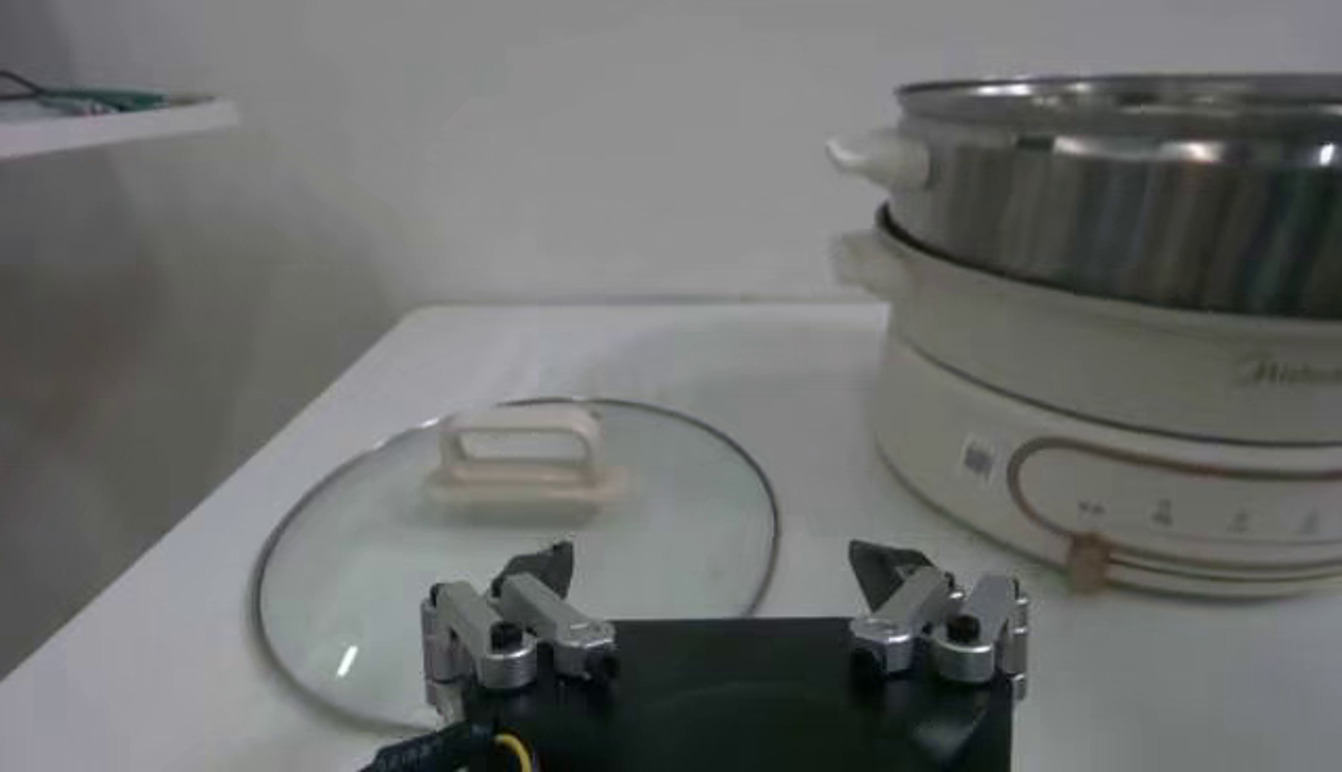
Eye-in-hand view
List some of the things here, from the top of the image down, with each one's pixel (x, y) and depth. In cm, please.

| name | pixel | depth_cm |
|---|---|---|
| white shelf | [181, 122] | 49.2 |
| stainless steel steamer pot | [1223, 194] | 24.5 |
| white electric cooker | [1133, 443] | 29.4 |
| glass pot lid | [663, 515] | 40.0 |

